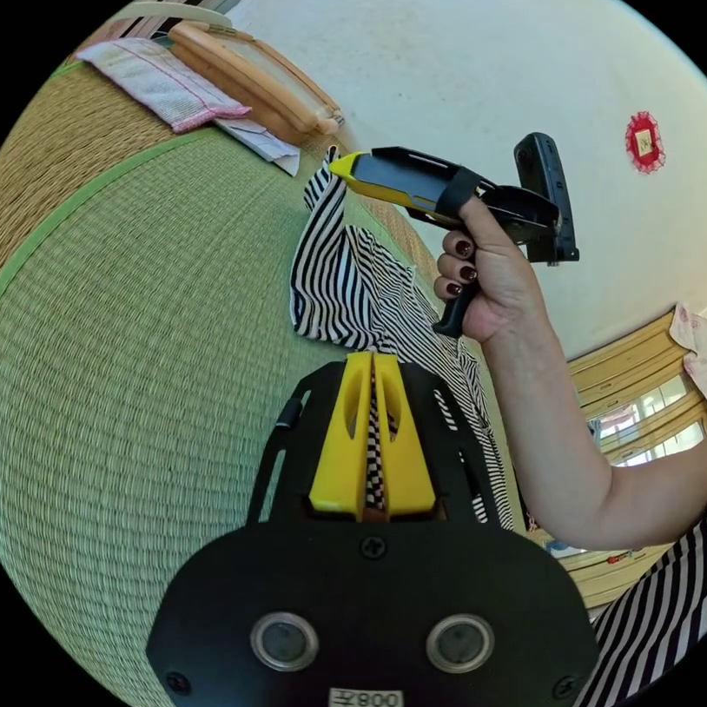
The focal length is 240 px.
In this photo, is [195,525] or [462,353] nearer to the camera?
[195,525]

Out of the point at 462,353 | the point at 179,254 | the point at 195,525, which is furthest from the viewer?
the point at 462,353

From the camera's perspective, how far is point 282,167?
0.835ft

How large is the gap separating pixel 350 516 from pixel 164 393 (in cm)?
10.1

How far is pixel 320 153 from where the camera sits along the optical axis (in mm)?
392

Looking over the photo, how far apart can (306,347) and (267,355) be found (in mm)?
39

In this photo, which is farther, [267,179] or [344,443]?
[267,179]

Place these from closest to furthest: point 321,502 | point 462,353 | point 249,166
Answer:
point 321,502
point 249,166
point 462,353

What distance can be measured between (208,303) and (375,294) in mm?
224

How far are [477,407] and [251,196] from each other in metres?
0.616

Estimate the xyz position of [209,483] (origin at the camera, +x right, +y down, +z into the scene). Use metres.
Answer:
(-0.071, 0.061, 0.096)

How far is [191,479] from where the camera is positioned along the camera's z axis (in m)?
0.090

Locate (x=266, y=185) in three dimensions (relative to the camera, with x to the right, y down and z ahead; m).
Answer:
(-0.098, -0.183, 0.222)

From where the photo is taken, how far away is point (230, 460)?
4.34 inches

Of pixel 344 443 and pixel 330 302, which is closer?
pixel 344 443

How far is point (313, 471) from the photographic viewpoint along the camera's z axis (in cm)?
6.9

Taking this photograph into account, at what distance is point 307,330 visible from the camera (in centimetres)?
19.0

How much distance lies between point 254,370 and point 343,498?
0.350ft

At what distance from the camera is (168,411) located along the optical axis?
9.5 cm

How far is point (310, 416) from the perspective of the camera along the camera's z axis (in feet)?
0.283

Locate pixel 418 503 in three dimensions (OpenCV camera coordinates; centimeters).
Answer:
(1.8, 4.2, 5.8)

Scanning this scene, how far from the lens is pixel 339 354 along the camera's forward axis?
218 millimetres

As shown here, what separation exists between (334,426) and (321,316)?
143 millimetres
